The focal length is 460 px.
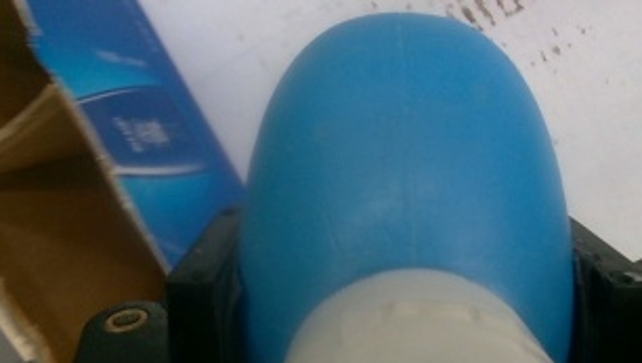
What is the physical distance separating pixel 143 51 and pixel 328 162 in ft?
0.960

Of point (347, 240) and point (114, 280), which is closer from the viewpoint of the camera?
point (347, 240)

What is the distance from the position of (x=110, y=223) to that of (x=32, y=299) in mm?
101

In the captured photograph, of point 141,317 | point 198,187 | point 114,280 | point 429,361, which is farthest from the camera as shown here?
point 114,280

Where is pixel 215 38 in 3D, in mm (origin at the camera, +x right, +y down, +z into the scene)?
(-83, -112, 367)

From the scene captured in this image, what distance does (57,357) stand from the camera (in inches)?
10.13

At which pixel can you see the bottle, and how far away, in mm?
(405, 171), 75 mm

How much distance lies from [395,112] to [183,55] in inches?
12.95

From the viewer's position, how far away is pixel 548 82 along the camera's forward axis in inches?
13.49

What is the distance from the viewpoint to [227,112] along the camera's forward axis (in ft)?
1.231

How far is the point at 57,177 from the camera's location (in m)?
0.327

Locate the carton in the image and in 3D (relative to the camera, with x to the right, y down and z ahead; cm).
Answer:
[22,160], at (-18.3, -1.3, 28.7)

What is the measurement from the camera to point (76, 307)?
0.286 m

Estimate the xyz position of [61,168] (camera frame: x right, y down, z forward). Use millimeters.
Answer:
(-186, -9, 335)

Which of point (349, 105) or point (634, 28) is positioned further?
point (634, 28)

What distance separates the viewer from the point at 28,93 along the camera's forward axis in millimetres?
349

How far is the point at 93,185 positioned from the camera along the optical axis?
35.9 cm

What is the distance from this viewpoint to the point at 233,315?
82 mm

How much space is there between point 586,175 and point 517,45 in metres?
0.116
